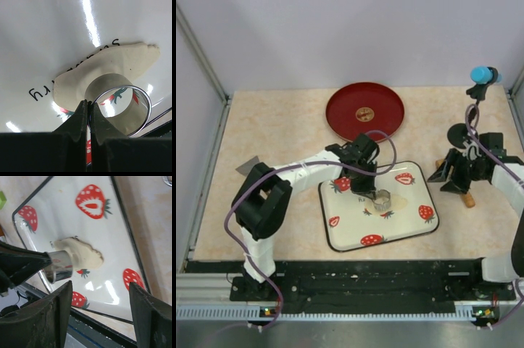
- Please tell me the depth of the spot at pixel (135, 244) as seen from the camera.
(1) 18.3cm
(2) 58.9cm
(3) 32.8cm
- (1)
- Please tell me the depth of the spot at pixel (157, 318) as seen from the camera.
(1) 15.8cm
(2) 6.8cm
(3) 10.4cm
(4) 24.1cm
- (2)
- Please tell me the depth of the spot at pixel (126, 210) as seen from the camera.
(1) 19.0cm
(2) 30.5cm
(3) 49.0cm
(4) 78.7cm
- (1)
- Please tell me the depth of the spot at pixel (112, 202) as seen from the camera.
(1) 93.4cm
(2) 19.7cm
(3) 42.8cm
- (2)
